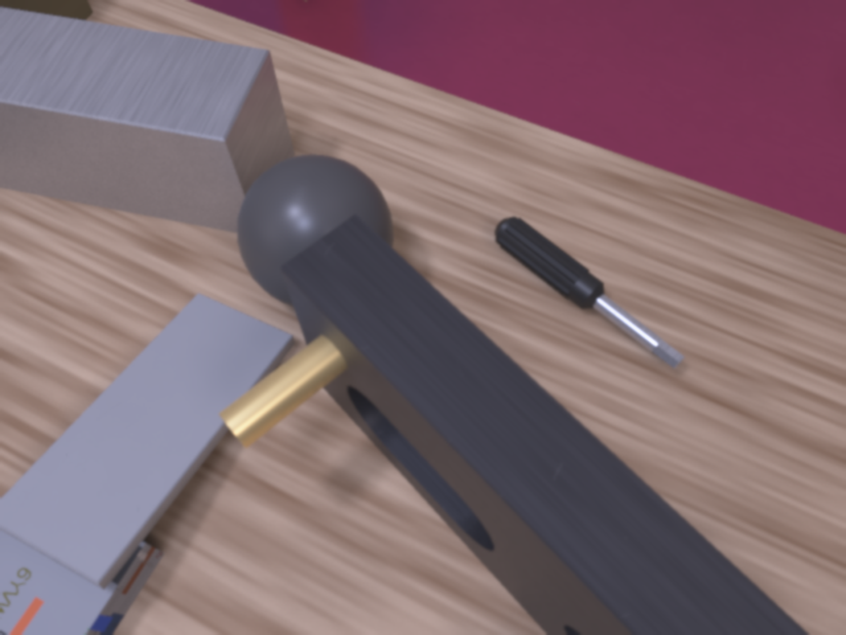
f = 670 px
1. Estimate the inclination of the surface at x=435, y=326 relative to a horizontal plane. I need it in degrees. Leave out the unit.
0
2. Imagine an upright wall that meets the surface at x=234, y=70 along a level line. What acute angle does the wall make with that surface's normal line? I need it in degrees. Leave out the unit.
0
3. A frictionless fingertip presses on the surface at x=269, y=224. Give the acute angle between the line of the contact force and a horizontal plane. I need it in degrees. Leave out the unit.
53
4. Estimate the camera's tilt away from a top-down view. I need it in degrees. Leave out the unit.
29
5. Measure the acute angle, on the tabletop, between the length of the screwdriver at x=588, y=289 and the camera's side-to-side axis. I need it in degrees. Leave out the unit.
45
